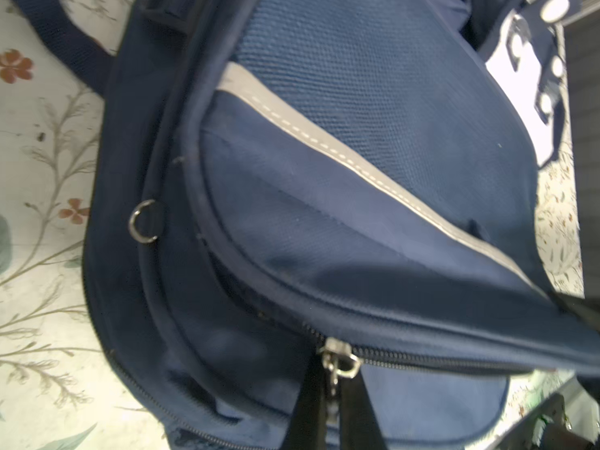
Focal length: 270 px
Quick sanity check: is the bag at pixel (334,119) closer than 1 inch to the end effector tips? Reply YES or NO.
NO
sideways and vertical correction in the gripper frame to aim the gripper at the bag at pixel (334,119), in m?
right: 0.003 metres, up: 0.072 metres
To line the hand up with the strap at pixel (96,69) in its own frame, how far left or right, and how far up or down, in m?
left: 0.141 metres, up: 0.085 metres
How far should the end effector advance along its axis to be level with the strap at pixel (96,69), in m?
0.126 metres
